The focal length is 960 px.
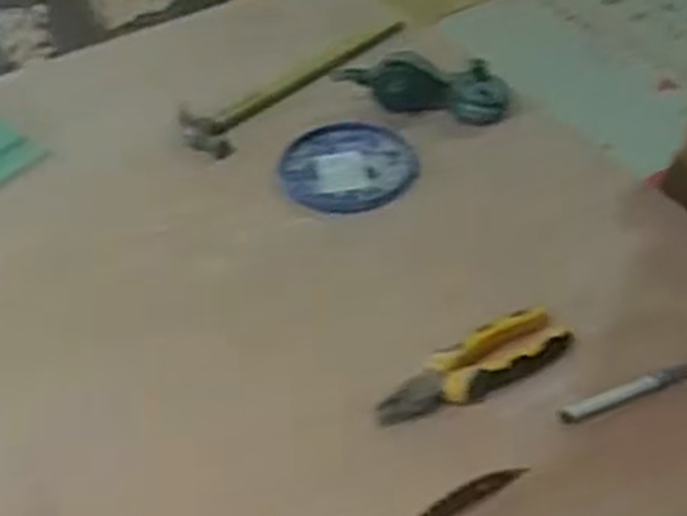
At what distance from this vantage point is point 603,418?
0.783m

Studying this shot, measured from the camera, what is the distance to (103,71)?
1.301m

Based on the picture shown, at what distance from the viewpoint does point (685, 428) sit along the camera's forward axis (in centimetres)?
77.2

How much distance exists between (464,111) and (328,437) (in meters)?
0.488

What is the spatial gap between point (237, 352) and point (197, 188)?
0.860 ft

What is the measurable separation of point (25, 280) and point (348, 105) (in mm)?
423

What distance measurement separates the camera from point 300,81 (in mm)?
1210

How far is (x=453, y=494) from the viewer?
2.488 ft

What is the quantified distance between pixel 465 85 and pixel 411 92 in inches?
2.52

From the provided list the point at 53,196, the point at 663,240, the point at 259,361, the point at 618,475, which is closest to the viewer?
the point at 618,475

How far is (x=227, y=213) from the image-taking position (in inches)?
39.56

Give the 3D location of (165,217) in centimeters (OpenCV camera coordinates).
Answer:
(-18.6, -4.3, 101.4)

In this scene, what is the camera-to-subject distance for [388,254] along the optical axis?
35.30 inches

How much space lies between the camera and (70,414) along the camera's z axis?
856mm

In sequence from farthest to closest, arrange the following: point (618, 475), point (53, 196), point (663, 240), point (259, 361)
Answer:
point (53, 196), point (663, 240), point (259, 361), point (618, 475)

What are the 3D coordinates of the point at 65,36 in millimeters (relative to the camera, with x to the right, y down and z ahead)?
(-702, -558, 2449)

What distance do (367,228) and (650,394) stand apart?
0.307 metres

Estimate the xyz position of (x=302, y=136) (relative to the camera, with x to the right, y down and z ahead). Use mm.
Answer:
(-48, -142, 1119)

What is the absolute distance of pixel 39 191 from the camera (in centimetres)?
107.8

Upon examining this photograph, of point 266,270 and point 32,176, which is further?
point 32,176

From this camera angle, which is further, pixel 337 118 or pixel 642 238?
pixel 337 118

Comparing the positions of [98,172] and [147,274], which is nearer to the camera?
[147,274]

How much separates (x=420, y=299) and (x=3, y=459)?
38.9 cm
